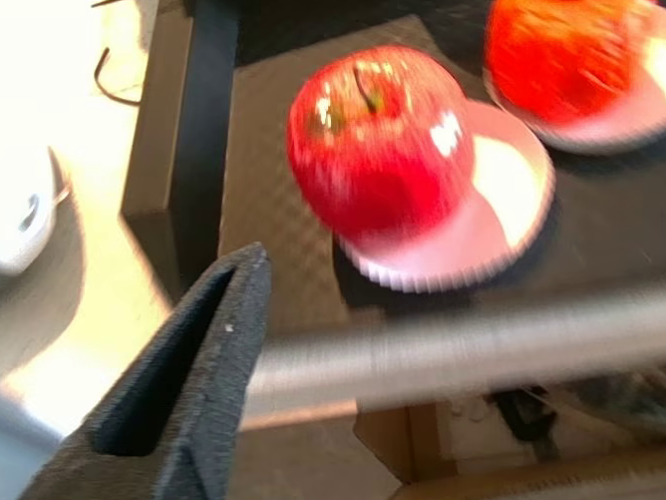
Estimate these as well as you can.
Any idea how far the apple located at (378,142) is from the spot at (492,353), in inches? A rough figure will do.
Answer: 4
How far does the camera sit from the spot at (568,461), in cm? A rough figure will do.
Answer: 86
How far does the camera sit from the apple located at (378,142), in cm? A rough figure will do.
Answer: 25
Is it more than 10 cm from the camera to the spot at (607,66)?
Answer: yep
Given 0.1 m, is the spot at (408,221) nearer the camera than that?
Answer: nope
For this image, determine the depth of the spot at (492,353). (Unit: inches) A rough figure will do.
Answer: 11
